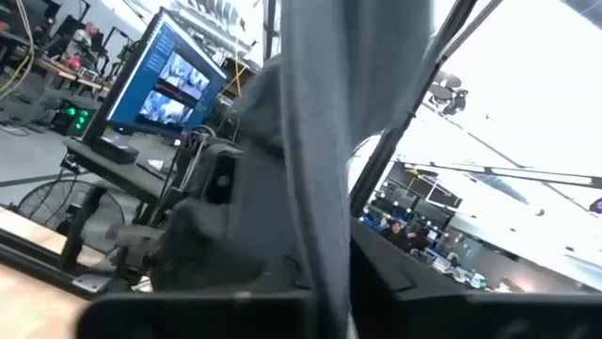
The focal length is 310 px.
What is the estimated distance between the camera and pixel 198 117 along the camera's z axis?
1.59 meters

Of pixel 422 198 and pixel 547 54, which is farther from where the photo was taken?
pixel 422 198

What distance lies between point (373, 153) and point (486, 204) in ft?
15.15

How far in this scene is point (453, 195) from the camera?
4639 millimetres

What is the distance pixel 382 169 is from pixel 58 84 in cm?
474.4

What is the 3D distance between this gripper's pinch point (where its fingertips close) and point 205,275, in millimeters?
94

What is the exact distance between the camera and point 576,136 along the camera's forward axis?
331.1 centimetres

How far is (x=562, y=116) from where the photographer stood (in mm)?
3152

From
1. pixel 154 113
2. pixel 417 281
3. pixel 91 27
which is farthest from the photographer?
pixel 91 27

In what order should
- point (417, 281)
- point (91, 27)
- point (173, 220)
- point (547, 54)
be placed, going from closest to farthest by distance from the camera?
point (417, 281)
point (173, 220)
point (547, 54)
point (91, 27)

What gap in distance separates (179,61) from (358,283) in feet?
4.25

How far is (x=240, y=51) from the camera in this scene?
15.008 feet

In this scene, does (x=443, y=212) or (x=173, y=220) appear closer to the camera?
(x=173, y=220)

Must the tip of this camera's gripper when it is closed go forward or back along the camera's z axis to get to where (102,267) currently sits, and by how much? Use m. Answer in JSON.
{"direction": "forward", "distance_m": 0.601}

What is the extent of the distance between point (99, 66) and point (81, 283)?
15.529 feet

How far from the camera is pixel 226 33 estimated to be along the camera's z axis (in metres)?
4.46

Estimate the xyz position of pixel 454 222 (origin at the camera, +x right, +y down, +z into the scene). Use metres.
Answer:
(2.310, 0.765, 4.628)

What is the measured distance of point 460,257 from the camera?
4.55 metres

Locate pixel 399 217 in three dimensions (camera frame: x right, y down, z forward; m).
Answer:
(1.513, 0.717, 4.807)

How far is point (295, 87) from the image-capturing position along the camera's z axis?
75mm

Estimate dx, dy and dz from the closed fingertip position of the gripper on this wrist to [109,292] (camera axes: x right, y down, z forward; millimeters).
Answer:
(-428, 239, 539)

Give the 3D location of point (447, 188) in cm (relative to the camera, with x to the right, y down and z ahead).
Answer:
(221.2, 25.0, 466.9)

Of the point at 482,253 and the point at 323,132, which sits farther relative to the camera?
the point at 482,253

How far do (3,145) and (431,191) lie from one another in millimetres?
5235

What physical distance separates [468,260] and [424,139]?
1.91 metres

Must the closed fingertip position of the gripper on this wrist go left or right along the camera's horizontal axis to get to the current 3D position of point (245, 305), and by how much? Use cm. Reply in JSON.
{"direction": "left", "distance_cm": 1.7}

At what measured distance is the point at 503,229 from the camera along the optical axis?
174.56 inches
